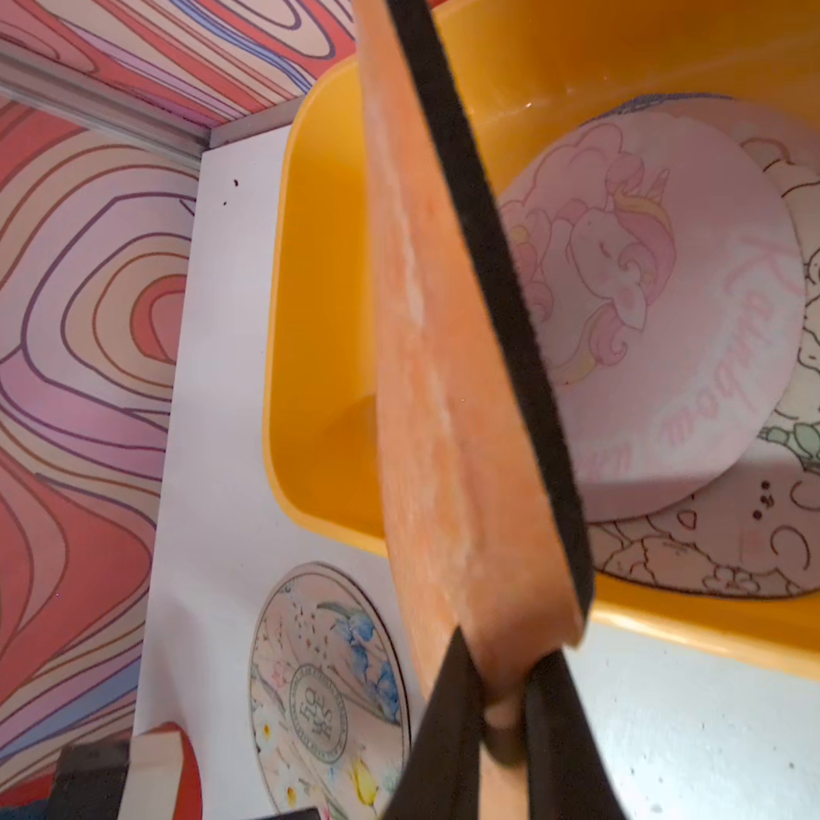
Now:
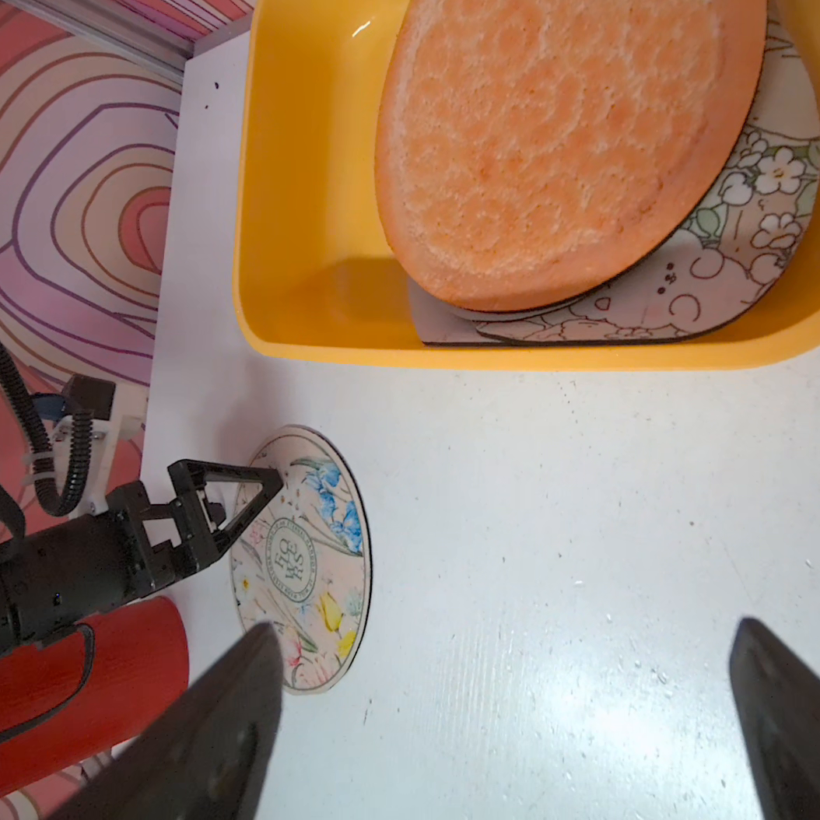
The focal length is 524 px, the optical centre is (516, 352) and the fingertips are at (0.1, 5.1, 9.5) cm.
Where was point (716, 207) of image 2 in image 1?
[817, 424]
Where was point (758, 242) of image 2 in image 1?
out of view
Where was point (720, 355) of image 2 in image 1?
out of view
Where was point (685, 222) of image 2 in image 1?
[780, 435]
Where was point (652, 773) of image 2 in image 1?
out of view
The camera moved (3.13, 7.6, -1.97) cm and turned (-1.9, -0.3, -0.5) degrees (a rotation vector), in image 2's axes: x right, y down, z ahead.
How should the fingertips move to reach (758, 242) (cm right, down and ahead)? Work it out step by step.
Same point in image 1: out of view, so can't triangulate
Depth ~ 20.5 cm
Right of the camera ~ 9.5 cm
Down from the camera ~ -4.0 cm
Offset = (right, down, depth) - fingertips = (9.5, -4.0, 20.5) - (0.1, 5.1, 9.5) = (9.4, -9.1, 11.0) cm
If I closed now, would that point be between the fingertips? no
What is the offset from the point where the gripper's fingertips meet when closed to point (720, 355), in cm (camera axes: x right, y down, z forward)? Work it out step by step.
Same point in image 1: out of view, so can't triangulate
Depth ~ 16.0 cm
Right of the camera = (x - centre x) * depth / focal length = (720 - 516) * 16.0 / 524 = 6.2 cm
Down from the camera = (y - centre y) * depth / focal length = (355 - 352) * 16.0 / 524 = 0.1 cm
Offset = (right, down, depth) - fingertips = (6.2, 0.1, 16.0) - (0.1, 5.1, 9.5) = (6.1, -5.0, 6.5) cm
If I closed now, would that point be between the fingertips? no
